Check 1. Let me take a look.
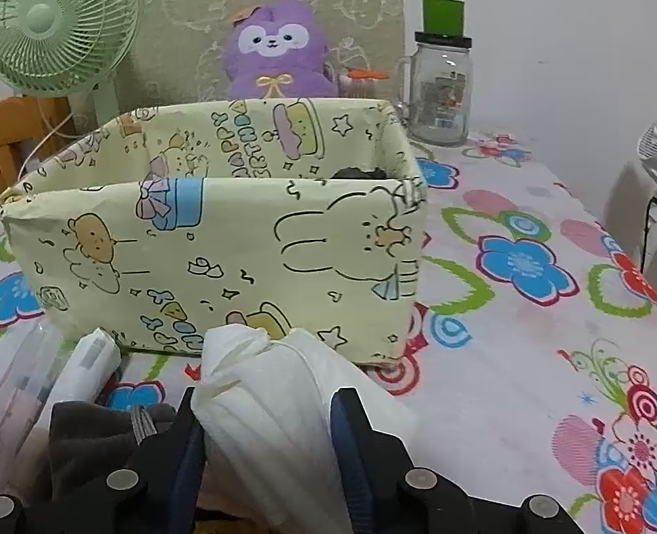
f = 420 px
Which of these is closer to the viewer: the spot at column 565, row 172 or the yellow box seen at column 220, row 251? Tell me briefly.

That would be the yellow box seen at column 220, row 251.

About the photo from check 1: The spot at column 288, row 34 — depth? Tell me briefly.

48.1 cm from the camera.

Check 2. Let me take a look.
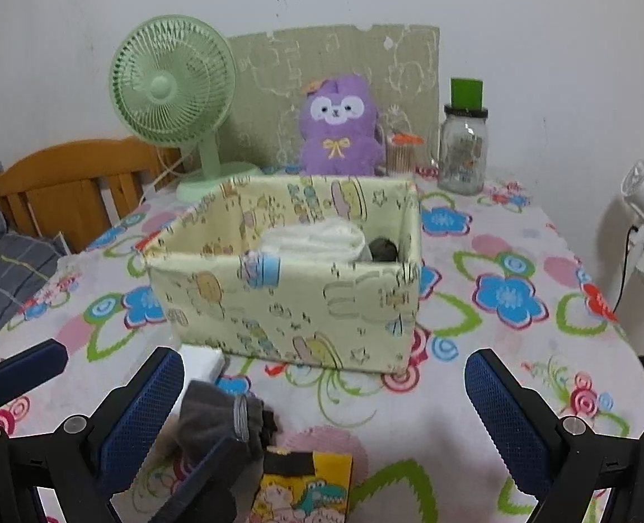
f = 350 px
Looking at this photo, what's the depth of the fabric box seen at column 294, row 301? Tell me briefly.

I'd estimate 21.7 cm.

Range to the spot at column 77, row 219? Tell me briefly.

Around 84.4 cm.

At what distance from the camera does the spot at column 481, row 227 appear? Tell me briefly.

Somewhere near 42.7 cm.

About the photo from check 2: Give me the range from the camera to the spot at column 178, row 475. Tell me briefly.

I'd say 18.2 cm.

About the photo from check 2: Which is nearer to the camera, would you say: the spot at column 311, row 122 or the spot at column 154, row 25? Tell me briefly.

Should be the spot at column 154, row 25.

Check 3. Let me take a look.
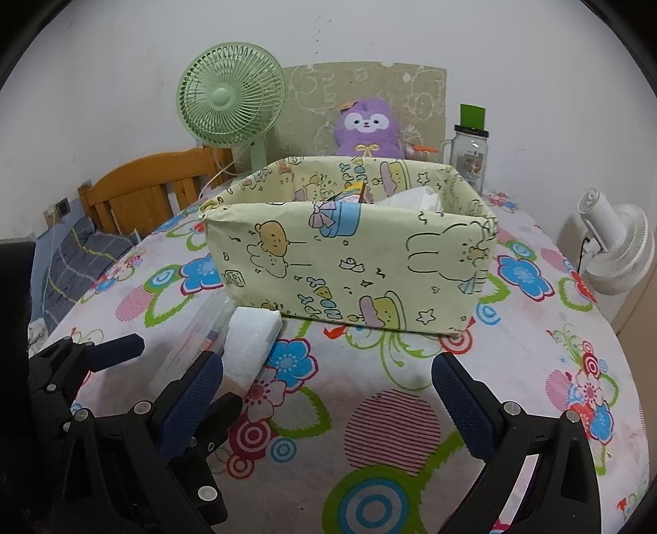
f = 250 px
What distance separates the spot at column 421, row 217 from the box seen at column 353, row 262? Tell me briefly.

I get 4.9 cm.

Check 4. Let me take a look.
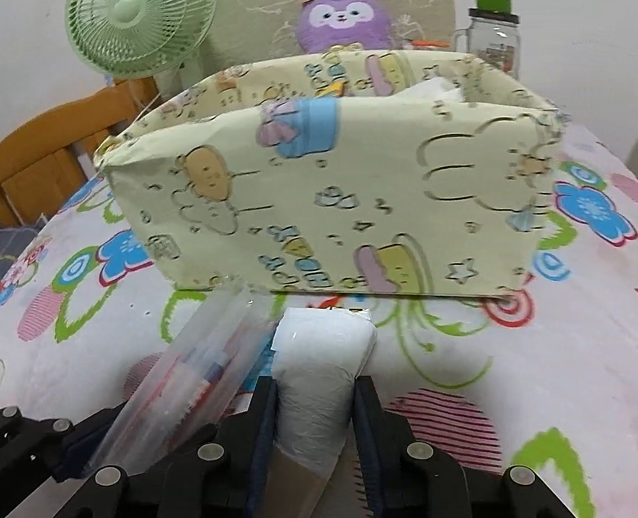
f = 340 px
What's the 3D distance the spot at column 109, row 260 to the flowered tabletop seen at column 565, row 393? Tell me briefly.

Around 31.3 cm, point to point.

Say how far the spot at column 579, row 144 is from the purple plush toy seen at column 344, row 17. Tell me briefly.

Straight line: 34.8 cm.

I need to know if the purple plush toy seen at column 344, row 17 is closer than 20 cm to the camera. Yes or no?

no

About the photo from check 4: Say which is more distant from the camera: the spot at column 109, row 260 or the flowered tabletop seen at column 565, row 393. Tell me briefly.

The spot at column 109, row 260 is deeper.

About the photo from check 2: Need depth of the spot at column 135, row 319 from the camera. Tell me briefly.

That's 31.8 cm.

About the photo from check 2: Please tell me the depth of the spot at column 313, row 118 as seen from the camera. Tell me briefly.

Approximately 55.0 cm.

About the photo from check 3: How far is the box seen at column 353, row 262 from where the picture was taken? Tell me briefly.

That's 15.1 cm.

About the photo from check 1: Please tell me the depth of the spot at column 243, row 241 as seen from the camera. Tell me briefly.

Estimated at 15.7 cm.

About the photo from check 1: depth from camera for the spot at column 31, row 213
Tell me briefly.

It's 14.8 cm away.

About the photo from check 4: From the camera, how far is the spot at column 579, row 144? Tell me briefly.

Close to 29.9 cm.

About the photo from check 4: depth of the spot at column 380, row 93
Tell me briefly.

Roughly 22.7 cm from the viewpoint.

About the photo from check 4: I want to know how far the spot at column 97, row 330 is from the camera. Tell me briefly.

Approximately 18.3 cm.

